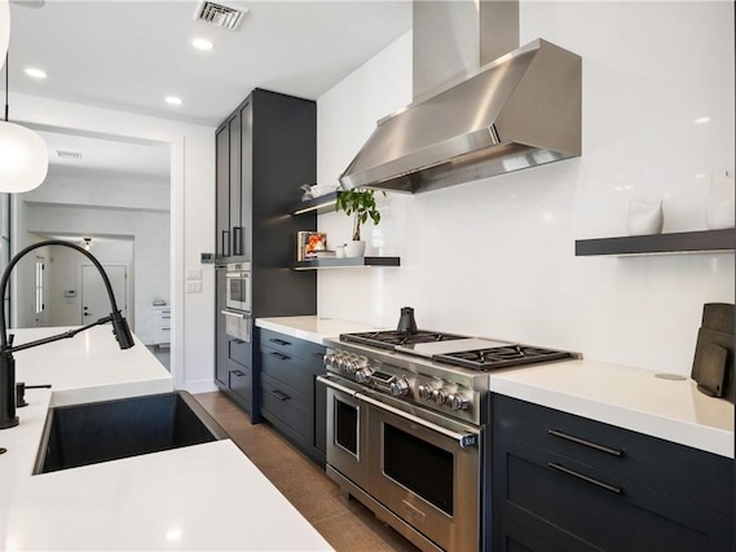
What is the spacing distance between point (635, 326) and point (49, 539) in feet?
6.07

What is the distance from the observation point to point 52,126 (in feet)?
13.4

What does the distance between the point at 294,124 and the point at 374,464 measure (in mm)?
3015

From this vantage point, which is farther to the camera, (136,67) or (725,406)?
(136,67)

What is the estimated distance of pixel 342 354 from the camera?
95.0 inches

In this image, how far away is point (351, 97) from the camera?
11.8ft

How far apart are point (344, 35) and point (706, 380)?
2746mm

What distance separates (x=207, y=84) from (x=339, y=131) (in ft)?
3.83

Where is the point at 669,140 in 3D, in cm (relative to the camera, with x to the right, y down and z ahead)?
(108, -49, 165)

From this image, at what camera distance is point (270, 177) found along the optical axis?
154 inches

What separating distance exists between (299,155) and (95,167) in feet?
13.7

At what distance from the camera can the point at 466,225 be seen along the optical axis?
252 centimetres

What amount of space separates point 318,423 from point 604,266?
1813 millimetres

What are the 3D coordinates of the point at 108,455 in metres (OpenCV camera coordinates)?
(-0.82, 0.57, 1.42)

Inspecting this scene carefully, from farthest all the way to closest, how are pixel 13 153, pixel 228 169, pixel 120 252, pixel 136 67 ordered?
pixel 120 252, pixel 228 169, pixel 136 67, pixel 13 153

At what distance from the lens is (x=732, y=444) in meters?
1.03

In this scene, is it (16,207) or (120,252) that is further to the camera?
(120,252)

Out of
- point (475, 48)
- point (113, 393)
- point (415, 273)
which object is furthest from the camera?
point (415, 273)

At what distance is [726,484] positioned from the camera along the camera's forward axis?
1.05 meters

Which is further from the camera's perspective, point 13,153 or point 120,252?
point 120,252

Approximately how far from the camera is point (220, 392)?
15.4 ft

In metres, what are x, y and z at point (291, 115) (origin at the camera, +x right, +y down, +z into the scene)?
(-0.68, -1.43, 4.02)

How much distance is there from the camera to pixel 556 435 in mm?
1408
